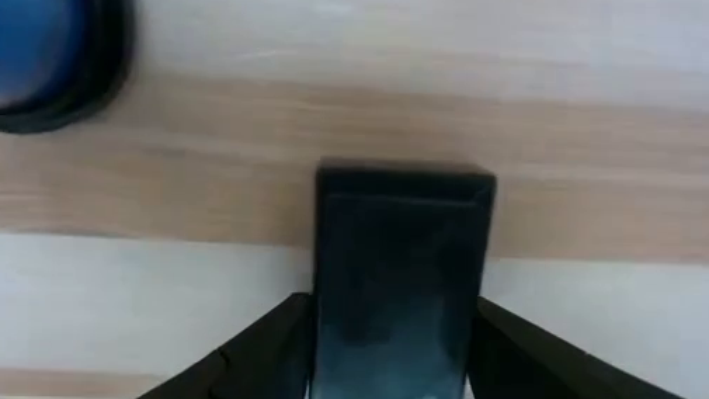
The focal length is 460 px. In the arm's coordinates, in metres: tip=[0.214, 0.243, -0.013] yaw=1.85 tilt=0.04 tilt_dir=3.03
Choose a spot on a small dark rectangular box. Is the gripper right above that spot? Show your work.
Small dark rectangular box: pixel (403, 217)
Going straight down, the gripper lands at: (387, 313)
Gap right in the picture ≈ 0.001 m
Gap up in the picture ≈ 0.028 m
Picture right, in the arm's axes = (cos(yaw), sin(yaw)) = (cos(1.85), sin(1.85)) = (-0.276, 0.961)
Picture up, in the arm's axes = (-sin(yaw), cos(yaw)) = (-0.961, -0.276)
Move = gap right × picture right + gap up × picture up = 0.001 × (-0.276, 0.961) + 0.028 × (-0.961, -0.276) = (-0.027, -0.007) m
New position = tip + move = (0.214, 0.243) + (-0.027, -0.007) = (0.187, 0.236) m
Distance to move = √((-0.027)² + (-0.007)²) = 0.028 m
Lined up (within 0.02 m)? 0.028 ≥ 0.02, so no
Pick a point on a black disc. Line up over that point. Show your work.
Black disc: pixel (84, 94)
Going straight down, the gripper lands at: (387, 313)
Gap right in the picture ≈ -0.060 m
Gap up in the picture ≈ 0.051 m
Picture right, in the arm's axes = (cos(yaw), sin(yaw)) = (cos(1.85), sin(1.85)) = (-0.276, 0.961)
Picture up, in the arm's axes = (-sin(yaw), cos(yaw)) = (-0.961, -0.276)
Move = gap right × picture right + gap up × picture up = -0.060 × (-0.276, 0.961) + 0.051 × (-0.961, -0.276) = (-0.032, -0.072) m
New position = tip + move = (0.214, 0.243) + (-0.032, -0.072) = (0.182, 0.171) m
Distance to move = √((-0.032)² + (-0.072)²) = 0.079 m
Already lined up (within 0.02 m)? 0.079 ≥ 0.02, so no
